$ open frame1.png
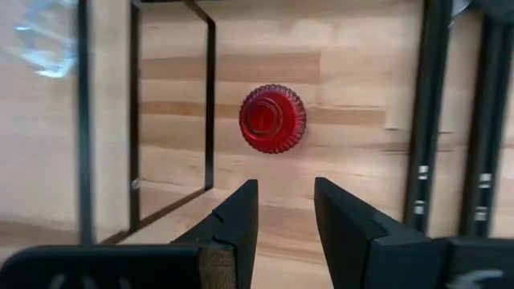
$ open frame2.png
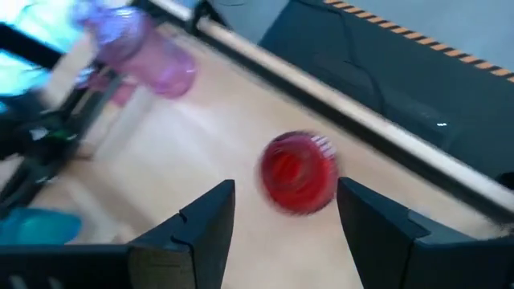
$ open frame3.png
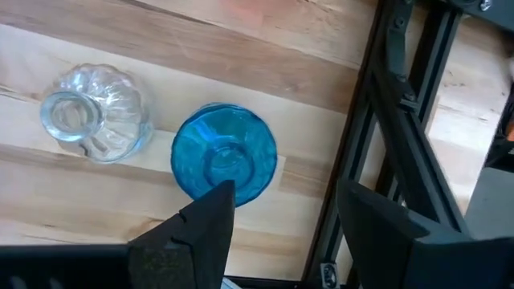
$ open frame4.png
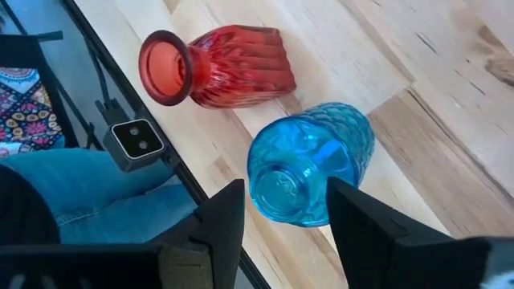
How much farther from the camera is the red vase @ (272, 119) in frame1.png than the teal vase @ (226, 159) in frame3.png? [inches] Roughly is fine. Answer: 2 inches
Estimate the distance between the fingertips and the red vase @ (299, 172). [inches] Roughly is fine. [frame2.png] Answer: 3 inches
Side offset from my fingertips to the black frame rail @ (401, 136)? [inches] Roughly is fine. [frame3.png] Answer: 3 inches right
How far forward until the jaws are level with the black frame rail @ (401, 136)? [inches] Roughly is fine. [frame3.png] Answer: 3 inches
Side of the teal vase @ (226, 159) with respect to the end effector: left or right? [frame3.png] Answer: left
